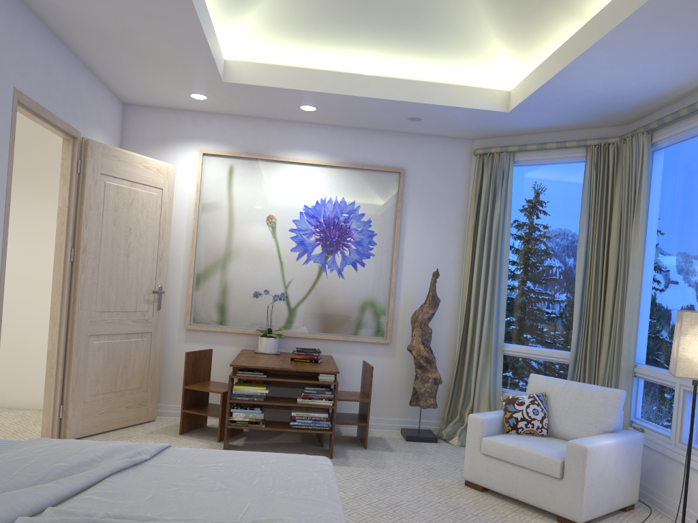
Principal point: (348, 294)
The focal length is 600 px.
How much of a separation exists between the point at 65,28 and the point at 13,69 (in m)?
0.52

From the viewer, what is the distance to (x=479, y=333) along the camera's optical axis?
4889 mm

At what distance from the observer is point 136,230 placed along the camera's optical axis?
4.43 metres

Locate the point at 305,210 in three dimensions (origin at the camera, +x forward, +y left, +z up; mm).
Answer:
(4971, 356, 685)

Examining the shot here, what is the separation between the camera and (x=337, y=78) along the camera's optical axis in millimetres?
4149

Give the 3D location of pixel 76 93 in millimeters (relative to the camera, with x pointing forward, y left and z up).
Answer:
(3858, 1740, 1281)

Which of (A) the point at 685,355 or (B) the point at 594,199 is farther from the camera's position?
(B) the point at 594,199

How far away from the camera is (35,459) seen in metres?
1.91

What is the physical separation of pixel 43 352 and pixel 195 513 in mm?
3730

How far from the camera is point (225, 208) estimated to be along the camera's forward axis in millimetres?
4915

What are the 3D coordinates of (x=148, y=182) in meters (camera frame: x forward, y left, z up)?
(4.49, 1.49, 0.83)

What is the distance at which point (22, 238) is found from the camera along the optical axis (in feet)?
15.7

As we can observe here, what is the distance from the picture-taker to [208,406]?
4.61 meters

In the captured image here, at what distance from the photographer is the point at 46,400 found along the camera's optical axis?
3.93 meters

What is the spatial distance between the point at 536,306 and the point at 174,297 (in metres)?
2.90

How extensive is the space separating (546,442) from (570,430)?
0.22 metres

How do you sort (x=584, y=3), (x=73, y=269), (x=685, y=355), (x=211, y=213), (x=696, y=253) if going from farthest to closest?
1. (x=211, y=213)
2. (x=73, y=269)
3. (x=696, y=253)
4. (x=584, y=3)
5. (x=685, y=355)

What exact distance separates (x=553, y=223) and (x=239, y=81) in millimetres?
2582

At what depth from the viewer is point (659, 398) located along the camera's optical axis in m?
3.74

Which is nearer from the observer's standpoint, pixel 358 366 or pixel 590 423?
pixel 590 423

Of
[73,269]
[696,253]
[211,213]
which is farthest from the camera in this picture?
[211,213]

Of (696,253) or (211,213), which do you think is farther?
(211,213)

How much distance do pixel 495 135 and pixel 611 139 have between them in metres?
0.92
